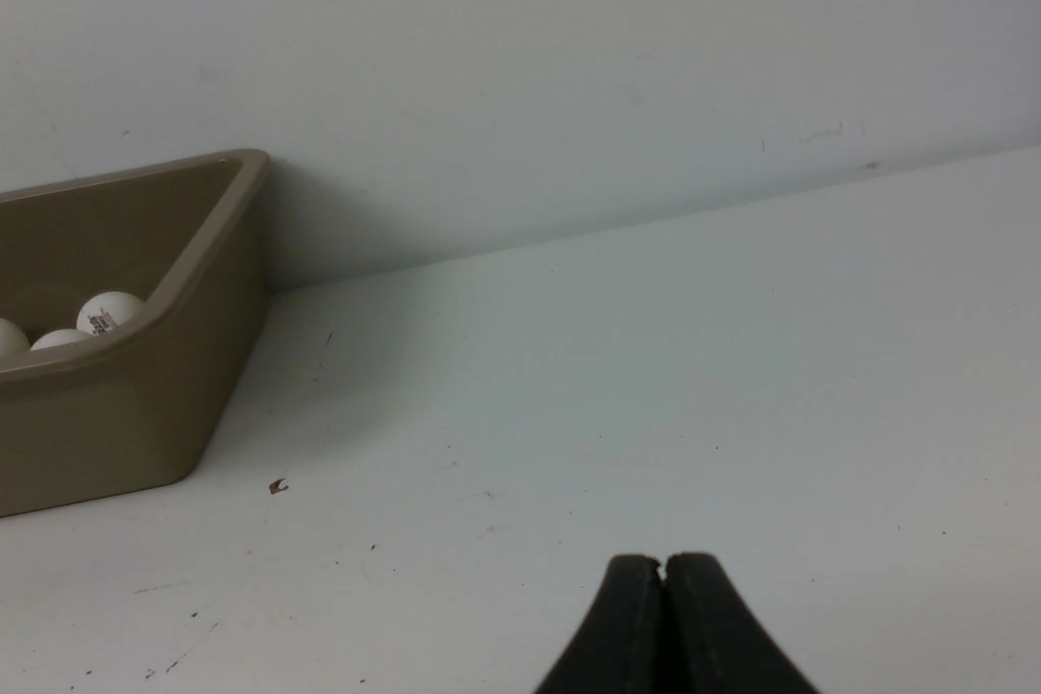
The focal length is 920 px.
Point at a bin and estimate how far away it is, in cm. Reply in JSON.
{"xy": [92, 428], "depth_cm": 39.3}
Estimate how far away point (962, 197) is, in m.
0.544
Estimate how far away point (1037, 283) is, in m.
0.455
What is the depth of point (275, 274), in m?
0.589
